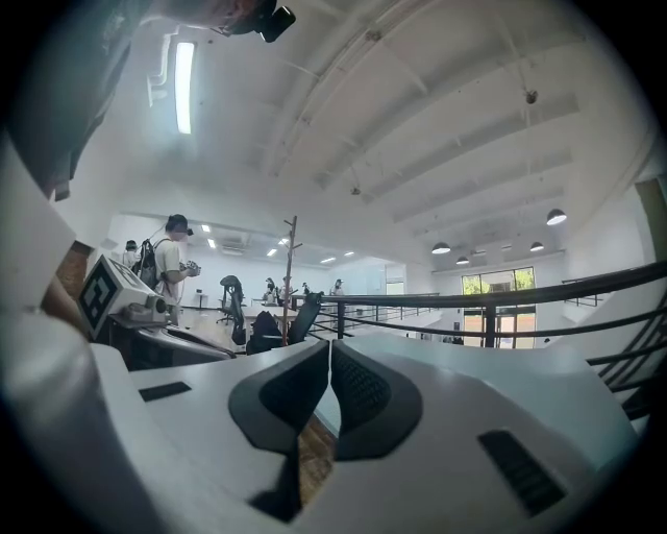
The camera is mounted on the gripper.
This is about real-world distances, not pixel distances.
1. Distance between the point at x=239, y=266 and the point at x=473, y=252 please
955.6 centimetres.
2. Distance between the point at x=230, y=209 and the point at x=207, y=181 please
84.3 centimetres.
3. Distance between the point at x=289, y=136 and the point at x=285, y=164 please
84.2 centimetres.
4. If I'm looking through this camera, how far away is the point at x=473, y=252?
504.3 centimetres.
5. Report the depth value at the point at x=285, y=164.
301.6 centimetres.
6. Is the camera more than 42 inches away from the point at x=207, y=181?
Yes.
